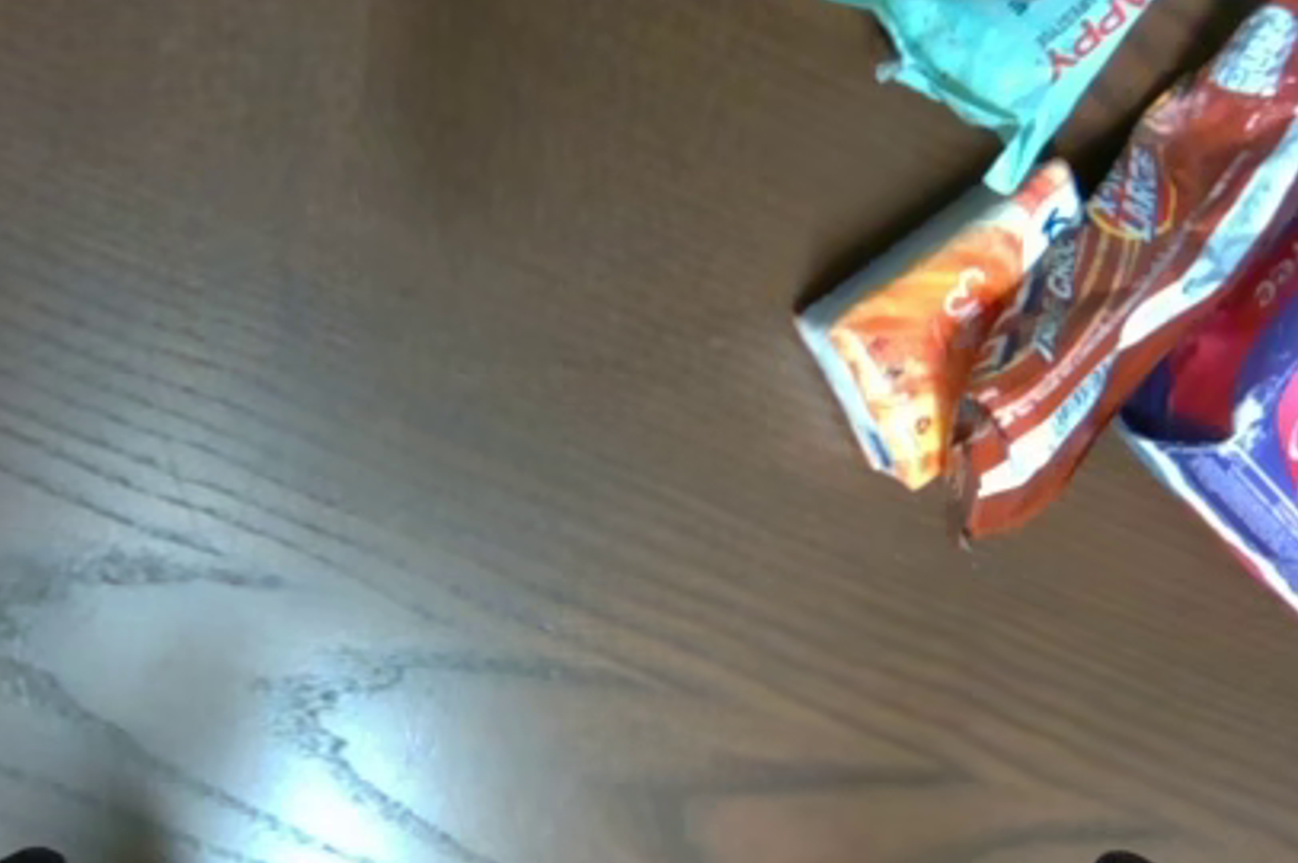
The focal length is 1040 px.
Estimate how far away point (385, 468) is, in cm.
27.7
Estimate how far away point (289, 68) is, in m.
0.244
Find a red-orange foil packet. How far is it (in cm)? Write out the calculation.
Position in the image: (1133, 270)
Endpoints: (1088, 214), (1210, 301)
Size in pixels = √((1210 - 1088)² + (301 - 214)²) = 150 px
Physical size ≈ 3.6 cm
Distance from the camera = focal length × physical size / size in pixels = 1040 × 3.6 / 150 = 25.0 cm
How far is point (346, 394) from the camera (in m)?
0.269
